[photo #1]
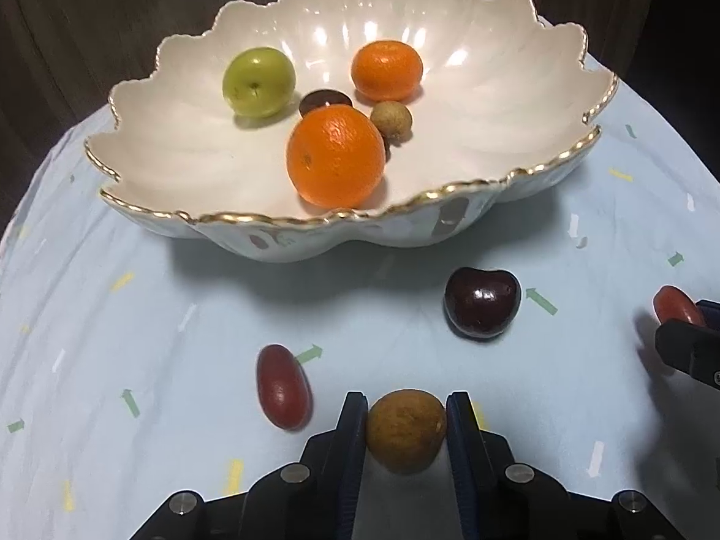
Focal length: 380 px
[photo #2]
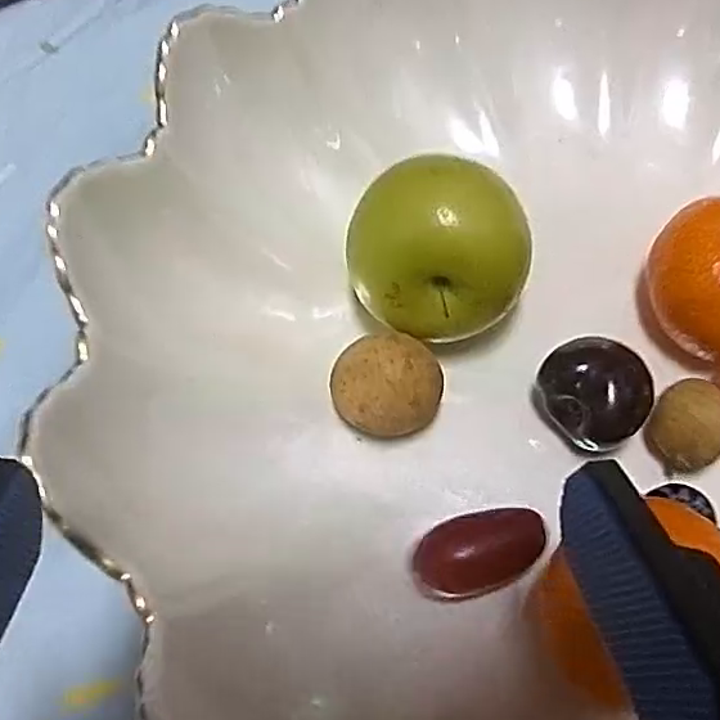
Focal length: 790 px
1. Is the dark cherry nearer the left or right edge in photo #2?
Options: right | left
right
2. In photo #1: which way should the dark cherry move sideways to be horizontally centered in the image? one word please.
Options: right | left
left
